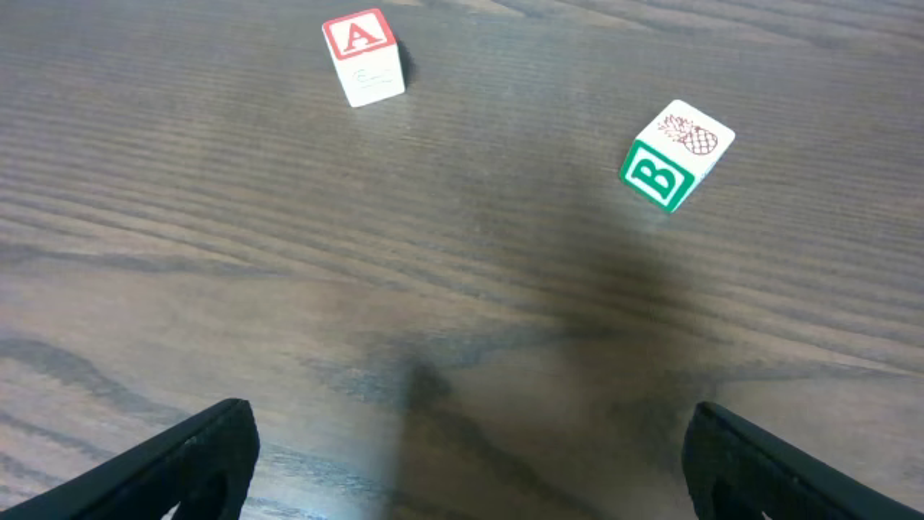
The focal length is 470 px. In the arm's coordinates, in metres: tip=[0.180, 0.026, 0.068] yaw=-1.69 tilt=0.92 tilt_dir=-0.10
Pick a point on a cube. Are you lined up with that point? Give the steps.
Cube: pixel (682, 143)
Where the gripper would land if lowered vertically: (466, 456)
Gap right in the image: about 0.089 m
Gap up in the image: about 0.116 m
Image right, in the arm's axes = (cos(yaw), sin(yaw)) = (cos(-1.69), sin(-1.69)) = (-0.119, -0.993)
Image up, in the arm's axes = (-sin(yaw), cos(yaw)) = (0.993, -0.119)
Move = gap right * image right + gap up * image up = 0.089 * (-0.119, -0.993) + 0.116 * (0.993, -0.119) = (0.105, -0.102) m
Goal = tip + move = (0.180, 0.026) + (0.105, -0.102) = (0.285, -0.076) m
Length of the move = sqrt(0.105^2 + (-0.102)^2) = 0.146 m
Lined up (within 0.02 m)? 0.146 >= 0.02, so no
